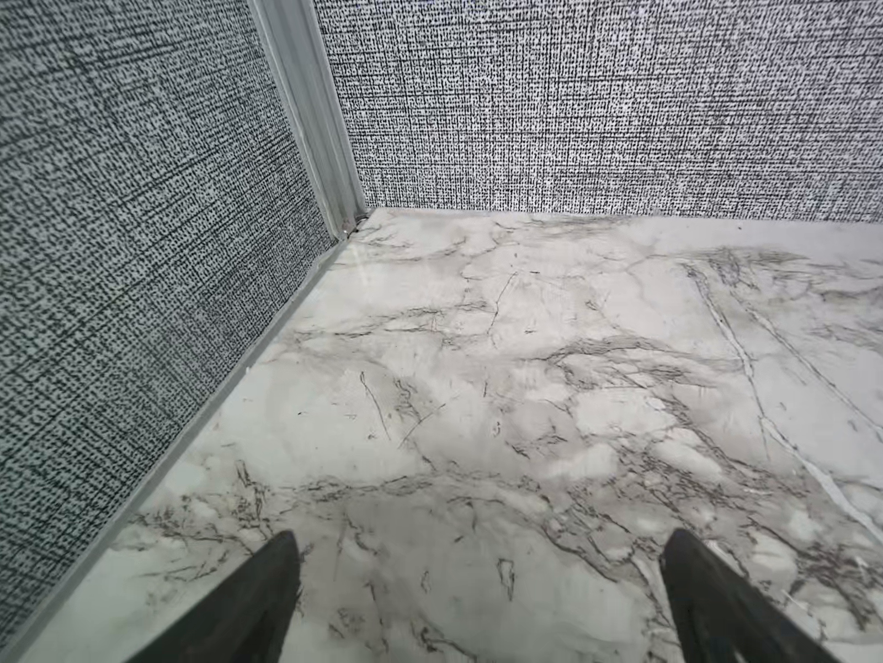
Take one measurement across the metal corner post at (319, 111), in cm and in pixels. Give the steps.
True size: about 5.7 cm
Edges: (289, 121), (339, 105)
Size in the image = sqrt((339 - 289)^2 + (121 - 105)^2) = 52 px
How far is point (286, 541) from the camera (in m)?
0.088
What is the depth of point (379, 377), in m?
0.263
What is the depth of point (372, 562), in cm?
18.2
